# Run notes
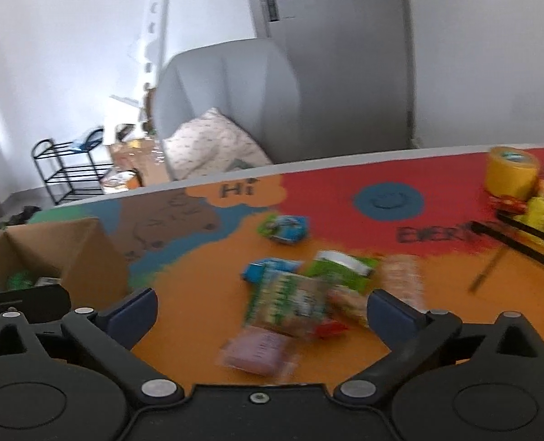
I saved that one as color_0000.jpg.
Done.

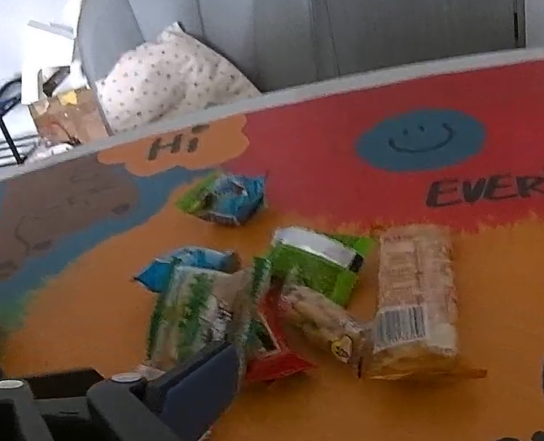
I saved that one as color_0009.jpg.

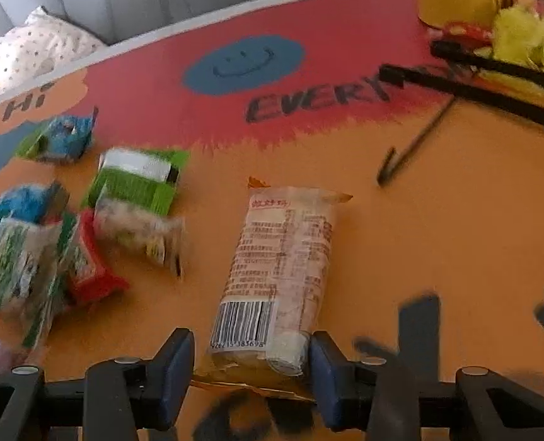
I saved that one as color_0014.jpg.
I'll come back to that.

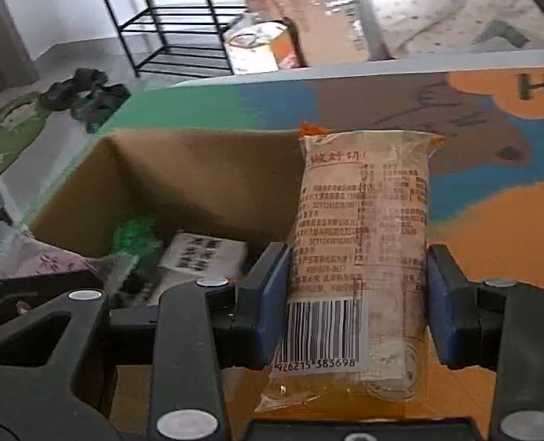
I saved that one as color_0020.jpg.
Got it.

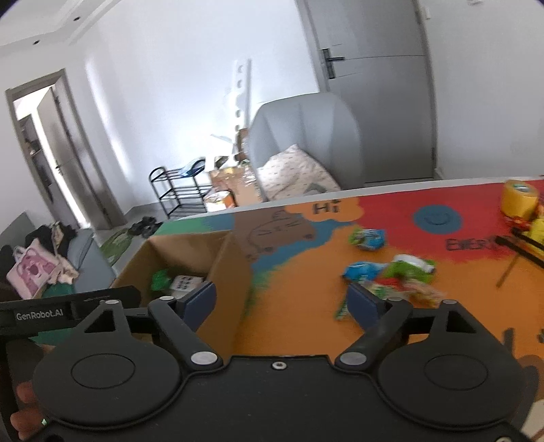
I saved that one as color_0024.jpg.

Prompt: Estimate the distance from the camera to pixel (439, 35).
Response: 1022 mm

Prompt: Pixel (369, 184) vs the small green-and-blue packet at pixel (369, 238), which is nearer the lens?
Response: the small green-and-blue packet at pixel (369, 238)

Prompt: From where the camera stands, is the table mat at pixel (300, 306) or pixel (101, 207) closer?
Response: the table mat at pixel (300, 306)

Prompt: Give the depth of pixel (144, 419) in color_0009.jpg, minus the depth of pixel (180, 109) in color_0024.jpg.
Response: -1868 mm

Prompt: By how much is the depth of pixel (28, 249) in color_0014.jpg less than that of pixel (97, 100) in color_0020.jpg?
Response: 2041 mm

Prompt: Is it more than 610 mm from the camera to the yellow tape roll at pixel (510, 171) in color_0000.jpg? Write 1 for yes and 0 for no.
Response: 0

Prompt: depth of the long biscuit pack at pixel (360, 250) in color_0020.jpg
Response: 138 mm

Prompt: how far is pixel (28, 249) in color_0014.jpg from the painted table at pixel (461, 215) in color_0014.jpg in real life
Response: 199 mm

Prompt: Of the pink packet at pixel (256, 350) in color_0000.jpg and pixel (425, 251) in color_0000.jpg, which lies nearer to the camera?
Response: the pink packet at pixel (256, 350) in color_0000.jpg

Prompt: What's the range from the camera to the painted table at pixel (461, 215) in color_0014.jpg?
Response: 209 mm

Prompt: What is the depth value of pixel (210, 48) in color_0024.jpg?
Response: 1603 mm

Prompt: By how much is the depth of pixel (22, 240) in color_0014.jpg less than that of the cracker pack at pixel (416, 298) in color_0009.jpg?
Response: 42 mm

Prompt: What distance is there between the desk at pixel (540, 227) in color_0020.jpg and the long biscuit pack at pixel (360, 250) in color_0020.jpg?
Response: 241 mm

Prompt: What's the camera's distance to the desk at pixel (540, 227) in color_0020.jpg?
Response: 333 mm

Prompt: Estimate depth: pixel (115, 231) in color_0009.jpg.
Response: 409 mm

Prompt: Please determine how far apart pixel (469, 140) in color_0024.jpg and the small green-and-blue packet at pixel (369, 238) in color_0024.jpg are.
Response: 1312 mm

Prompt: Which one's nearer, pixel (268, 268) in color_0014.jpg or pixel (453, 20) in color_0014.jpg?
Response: pixel (268, 268) in color_0014.jpg

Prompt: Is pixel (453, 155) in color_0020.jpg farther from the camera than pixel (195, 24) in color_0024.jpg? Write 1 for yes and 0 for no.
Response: 0

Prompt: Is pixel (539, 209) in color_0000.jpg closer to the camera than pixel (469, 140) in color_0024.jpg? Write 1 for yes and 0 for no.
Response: 1

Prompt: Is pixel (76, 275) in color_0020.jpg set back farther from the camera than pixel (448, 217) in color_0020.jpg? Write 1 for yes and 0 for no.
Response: 0

